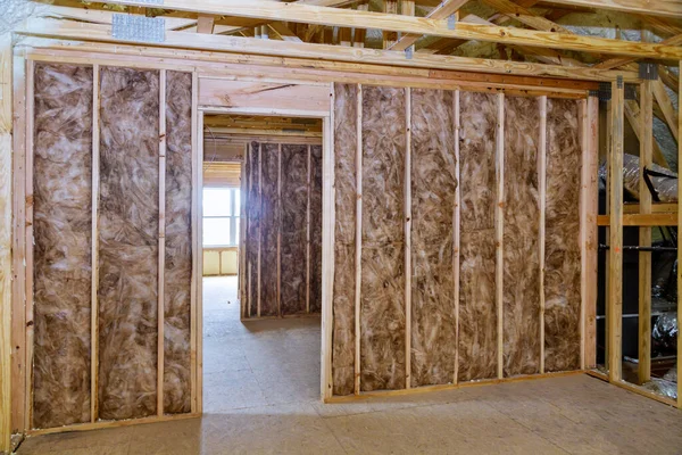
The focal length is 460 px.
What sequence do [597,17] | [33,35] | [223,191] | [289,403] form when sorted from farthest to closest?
[223,191] → [597,17] → [289,403] → [33,35]

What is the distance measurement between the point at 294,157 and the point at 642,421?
17.4ft

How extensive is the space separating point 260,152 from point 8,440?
186 inches

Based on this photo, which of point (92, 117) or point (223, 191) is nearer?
point (92, 117)

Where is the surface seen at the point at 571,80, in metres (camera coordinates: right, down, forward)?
(2.15, -1.37, 4.25)

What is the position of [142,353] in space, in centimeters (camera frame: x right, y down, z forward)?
(-148, 94, 339)

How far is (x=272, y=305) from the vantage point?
6.95 metres

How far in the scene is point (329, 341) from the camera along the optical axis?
12.3 ft

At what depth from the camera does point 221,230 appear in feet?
38.4

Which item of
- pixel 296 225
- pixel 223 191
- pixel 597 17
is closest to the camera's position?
pixel 597 17

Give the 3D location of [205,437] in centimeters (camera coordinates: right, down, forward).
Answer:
(-94, 144, 313)

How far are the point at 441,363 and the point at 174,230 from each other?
99.1 inches

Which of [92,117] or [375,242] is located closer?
[92,117]

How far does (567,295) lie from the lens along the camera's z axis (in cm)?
434

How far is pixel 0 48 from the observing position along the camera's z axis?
294 centimetres

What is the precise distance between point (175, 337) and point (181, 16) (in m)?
2.41

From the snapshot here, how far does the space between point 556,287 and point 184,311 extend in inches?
131

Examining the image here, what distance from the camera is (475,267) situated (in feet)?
13.5

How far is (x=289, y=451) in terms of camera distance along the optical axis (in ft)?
9.62

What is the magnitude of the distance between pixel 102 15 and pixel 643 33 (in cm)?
467

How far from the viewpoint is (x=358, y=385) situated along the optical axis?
12.5 feet

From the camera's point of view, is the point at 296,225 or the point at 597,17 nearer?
the point at 597,17

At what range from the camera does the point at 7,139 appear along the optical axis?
2953mm
